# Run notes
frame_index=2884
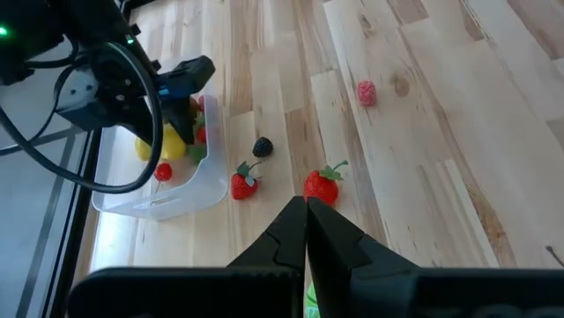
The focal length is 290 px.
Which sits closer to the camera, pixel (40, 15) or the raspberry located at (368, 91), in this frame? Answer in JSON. {"estimate": "pixel (40, 15)"}
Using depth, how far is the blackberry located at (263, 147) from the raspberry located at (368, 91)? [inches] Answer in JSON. {"estimate_in": 5.7}
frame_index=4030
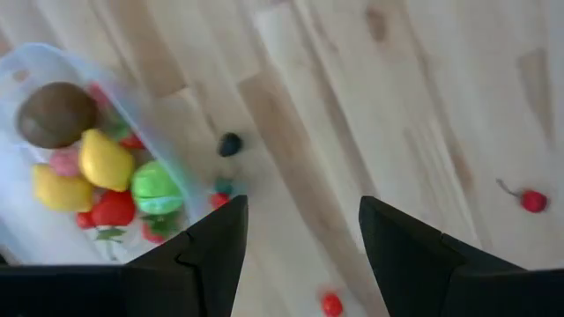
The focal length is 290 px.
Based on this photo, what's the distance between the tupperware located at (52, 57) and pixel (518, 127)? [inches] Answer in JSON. {"estimate_in": 19.0}
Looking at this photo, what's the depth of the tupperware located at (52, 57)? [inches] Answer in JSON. {"estimate_in": 10.9}
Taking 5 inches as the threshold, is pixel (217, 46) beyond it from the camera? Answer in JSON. {"estimate": true}
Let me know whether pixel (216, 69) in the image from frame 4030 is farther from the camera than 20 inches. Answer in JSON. {"estimate": false}
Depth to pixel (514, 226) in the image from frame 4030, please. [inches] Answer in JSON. {"estimate_in": 12.8}
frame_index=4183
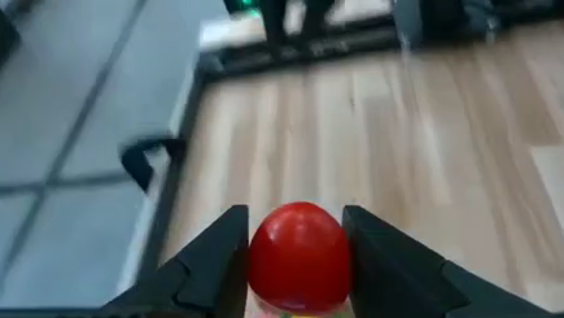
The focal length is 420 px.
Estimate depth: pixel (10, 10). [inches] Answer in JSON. {"estimate_in": 134.4}
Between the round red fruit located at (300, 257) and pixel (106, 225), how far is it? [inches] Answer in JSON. {"estimate_in": 70.8}
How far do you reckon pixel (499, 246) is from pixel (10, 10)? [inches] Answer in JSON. {"estimate_in": 163.3}
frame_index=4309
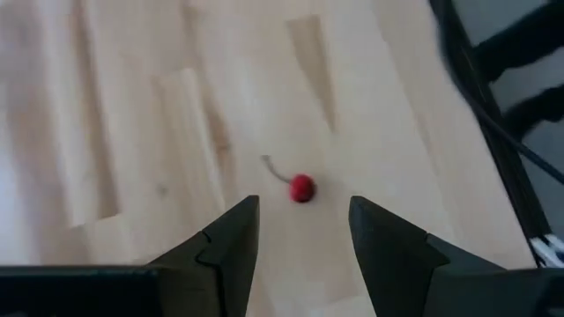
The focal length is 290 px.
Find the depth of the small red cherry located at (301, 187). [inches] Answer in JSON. {"estimate_in": 9.2}
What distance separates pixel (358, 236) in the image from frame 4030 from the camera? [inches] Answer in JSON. {"estimate_in": 12.7}
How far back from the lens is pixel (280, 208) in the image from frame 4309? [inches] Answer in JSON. {"estimate_in": 9.3}
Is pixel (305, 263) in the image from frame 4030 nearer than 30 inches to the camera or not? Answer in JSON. {"estimate": true}
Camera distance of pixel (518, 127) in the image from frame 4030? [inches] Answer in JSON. {"estimate_in": 11.9}
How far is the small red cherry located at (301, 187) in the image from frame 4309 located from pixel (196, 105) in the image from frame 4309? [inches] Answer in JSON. {"estimate_in": 4.6}
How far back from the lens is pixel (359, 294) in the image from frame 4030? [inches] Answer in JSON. {"estimate_in": 13.3}
